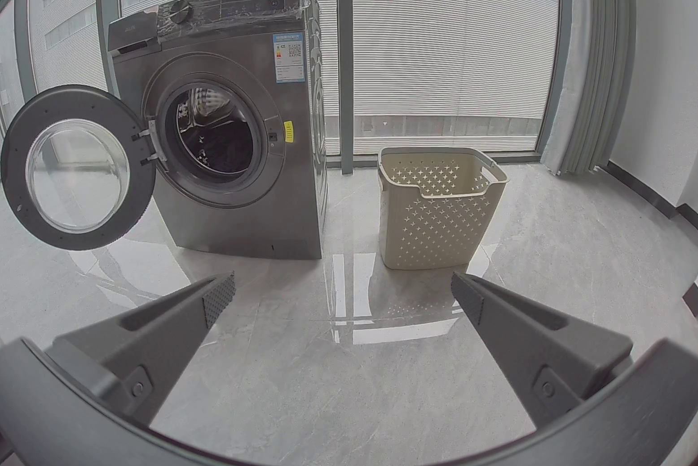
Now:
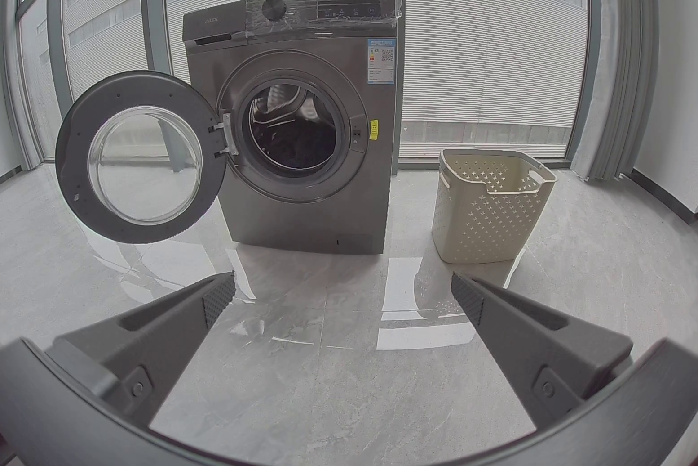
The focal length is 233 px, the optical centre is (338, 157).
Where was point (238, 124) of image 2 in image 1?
[161, 130]
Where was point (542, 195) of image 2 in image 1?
[491, 197]
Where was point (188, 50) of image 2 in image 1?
[114, 59]
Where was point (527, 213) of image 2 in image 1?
[475, 217]
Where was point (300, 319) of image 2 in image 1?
[231, 326]
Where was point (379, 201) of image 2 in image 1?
[307, 206]
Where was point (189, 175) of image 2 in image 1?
[118, 183]
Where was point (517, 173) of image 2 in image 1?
[470, 172]
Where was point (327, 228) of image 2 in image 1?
[260, 233]
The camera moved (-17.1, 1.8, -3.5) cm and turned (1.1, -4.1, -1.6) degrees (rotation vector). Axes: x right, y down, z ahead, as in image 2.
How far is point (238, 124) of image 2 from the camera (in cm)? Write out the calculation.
In image 1: (161, 130)
Lens distortion: too large to triangulate
Estimated depth ≈ 64.5 cm
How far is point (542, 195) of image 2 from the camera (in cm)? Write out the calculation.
In image 1: (491, 197)
Lens distortion: too large to triangulate
Estimated depth ≈ 58.4 cm
